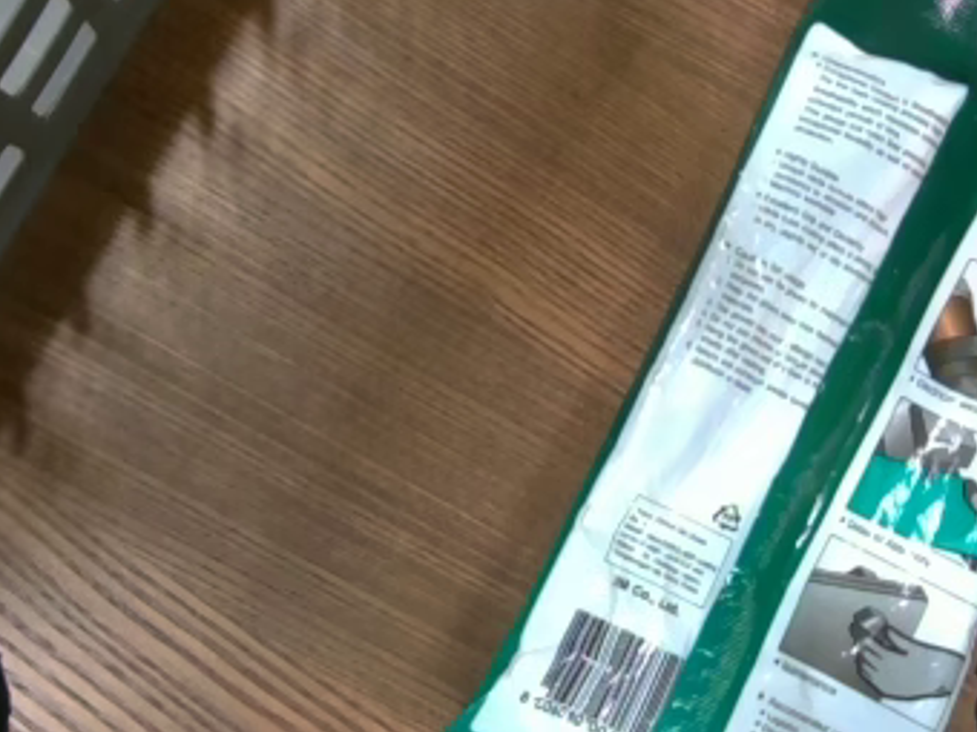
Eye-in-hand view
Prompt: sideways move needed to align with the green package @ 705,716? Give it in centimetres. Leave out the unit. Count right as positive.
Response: 6.1

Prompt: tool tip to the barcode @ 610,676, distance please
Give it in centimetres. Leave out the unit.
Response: 18.7

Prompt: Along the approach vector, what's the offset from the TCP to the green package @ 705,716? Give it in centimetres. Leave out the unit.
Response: 12.4

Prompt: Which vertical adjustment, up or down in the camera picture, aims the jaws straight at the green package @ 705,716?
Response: down

